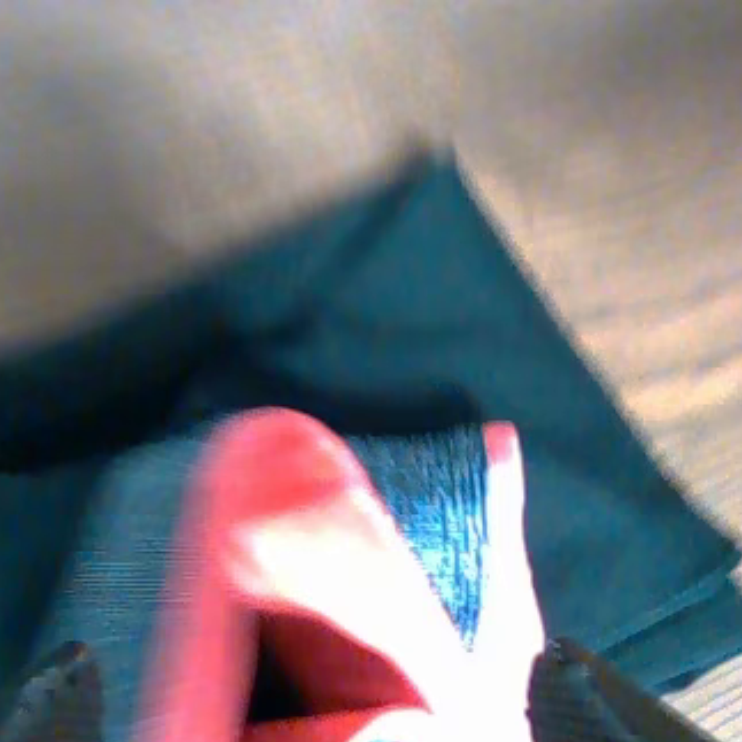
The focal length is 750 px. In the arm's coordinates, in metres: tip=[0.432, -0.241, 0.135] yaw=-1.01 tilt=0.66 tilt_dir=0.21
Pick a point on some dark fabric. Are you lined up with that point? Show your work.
Dark fabric: pixel (371, 322)
Going straight down, the gripper lands at: (198, 594)
Error right in the picture ≈ 0.047 m
Error up in the picture ≈ 0.082 m
Picture right, in the arm's axes = (cos(yaw), sin(yaw)) = (cos(-1.01), sin(-1.01)) = (0.532, -0.847)
Picture up, in the arm's axes = (-sin(yaw), cos(yaw)) = (0.847, 0.532)
Move = error right * picture right + error up * picture up = 0.047 * (0.532, -0.847) + 0.082 * (0.847, 0.532) = (0.094, 0.004) m
Target = tip + move = (0.432, -0.241) + (0.094, 0.004) = (0.526, -0.237) m
Length of the move = sqrt(0.094^2 + 0.004^2) = 0.094 m
Lined up (within 0.02 m)? 0.094 >= 0.02, so no
